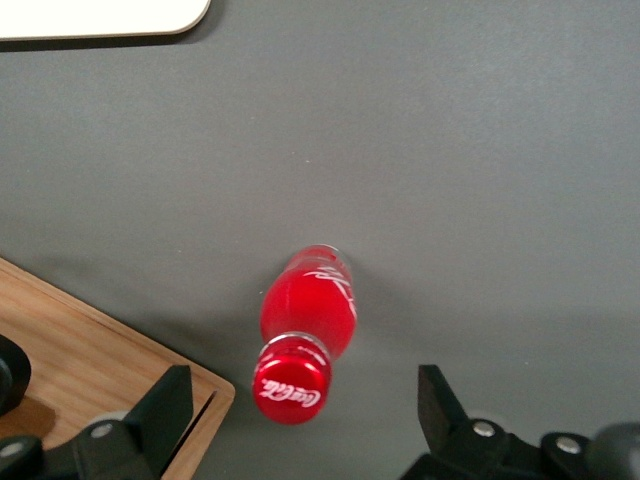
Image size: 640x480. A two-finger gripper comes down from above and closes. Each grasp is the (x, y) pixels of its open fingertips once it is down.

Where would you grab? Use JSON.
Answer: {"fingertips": [[240, 346], [353, 366]]}

